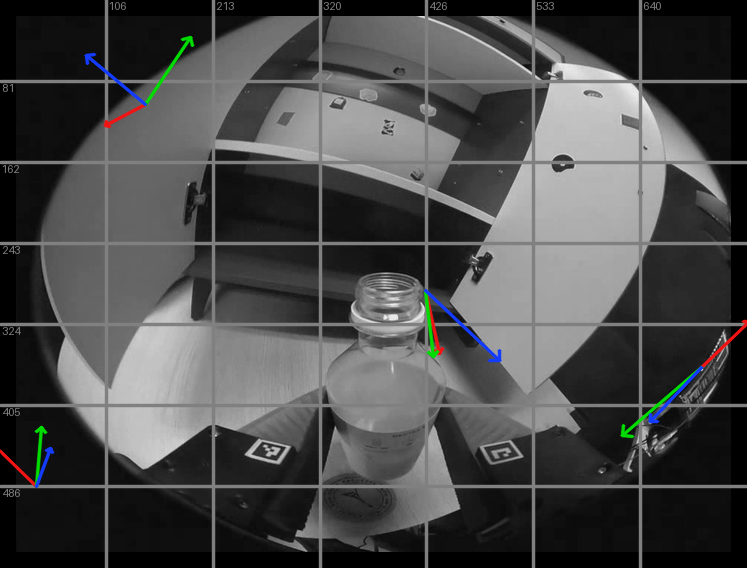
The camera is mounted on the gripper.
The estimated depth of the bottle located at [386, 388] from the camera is 3.8 inches.
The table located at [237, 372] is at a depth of 10.2 inches.
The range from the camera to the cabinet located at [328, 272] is 13.6 inches.
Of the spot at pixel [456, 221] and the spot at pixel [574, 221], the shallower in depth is the spot at pixel [574, 221].
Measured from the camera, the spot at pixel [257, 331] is 13.3 inches away.
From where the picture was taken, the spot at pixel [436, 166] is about 20.6 inches away.
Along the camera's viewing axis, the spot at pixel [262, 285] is 11.0 inches out.
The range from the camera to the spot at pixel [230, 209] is 17.1 inches.
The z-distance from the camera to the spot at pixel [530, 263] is 10.0 inches.
